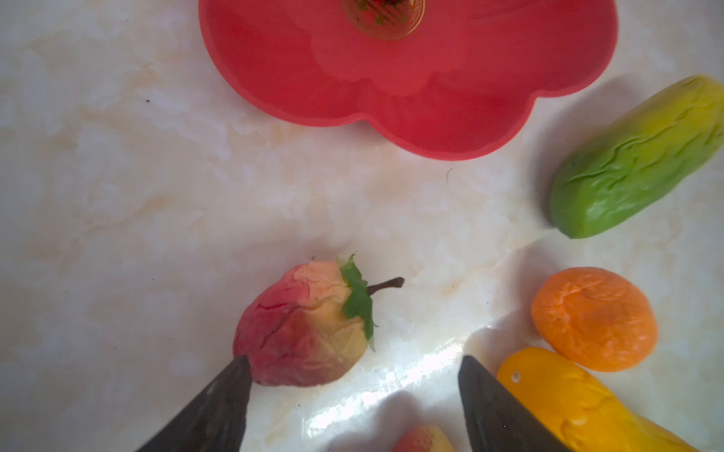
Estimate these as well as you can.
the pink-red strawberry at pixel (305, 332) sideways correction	18 mm left
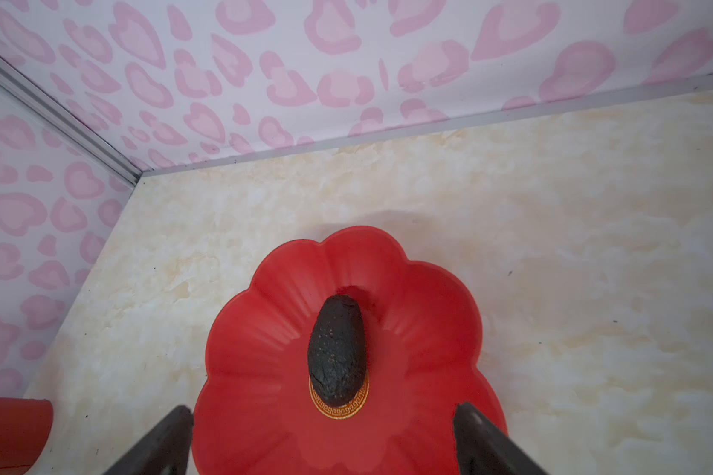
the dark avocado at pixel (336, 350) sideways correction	16 mm right
